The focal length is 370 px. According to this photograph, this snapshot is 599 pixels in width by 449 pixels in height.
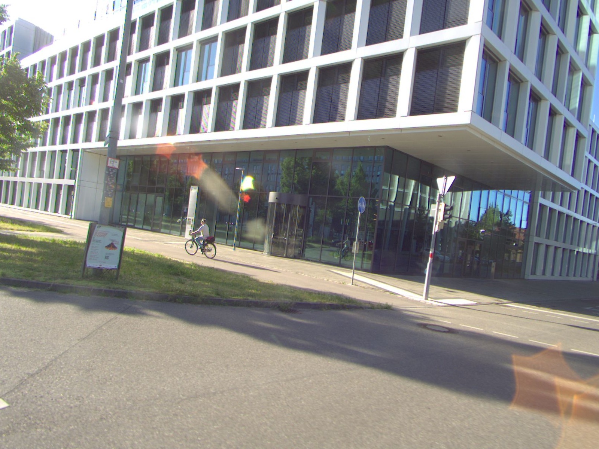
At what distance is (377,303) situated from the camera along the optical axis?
1003 centimetres

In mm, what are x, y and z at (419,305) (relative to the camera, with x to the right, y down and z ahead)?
(3640, 2377, 11117)

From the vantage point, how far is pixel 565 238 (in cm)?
3994

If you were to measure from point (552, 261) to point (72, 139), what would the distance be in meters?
49.1

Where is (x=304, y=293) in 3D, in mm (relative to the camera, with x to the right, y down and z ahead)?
(133, 1878, 10435)

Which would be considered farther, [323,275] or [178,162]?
[178,162]

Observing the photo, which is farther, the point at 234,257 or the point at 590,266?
the point at 590,266

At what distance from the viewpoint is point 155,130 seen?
93.1ft

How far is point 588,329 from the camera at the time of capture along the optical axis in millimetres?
10377

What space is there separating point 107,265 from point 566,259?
4598cm

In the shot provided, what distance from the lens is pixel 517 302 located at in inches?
628

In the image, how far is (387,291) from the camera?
1329 centimetres

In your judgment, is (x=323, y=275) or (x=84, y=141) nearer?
(x=323, y=275)

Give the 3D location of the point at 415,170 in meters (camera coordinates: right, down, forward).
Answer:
(7.64, -3.44, 24.41)

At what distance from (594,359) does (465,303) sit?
21.9 feet

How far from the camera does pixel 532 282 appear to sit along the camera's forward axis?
1203 inches

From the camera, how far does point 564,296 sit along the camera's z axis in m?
22.3

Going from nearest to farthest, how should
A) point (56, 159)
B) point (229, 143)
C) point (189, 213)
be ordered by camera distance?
point (229, 143), point (189, 213), point (56, 159)

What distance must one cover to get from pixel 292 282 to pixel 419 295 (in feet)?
15.2

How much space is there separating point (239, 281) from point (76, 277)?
4.41 meters

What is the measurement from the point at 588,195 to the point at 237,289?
49.4m

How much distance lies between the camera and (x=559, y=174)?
72.3 feet

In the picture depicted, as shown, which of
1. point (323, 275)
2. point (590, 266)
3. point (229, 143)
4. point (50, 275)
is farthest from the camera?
point (590, 266)
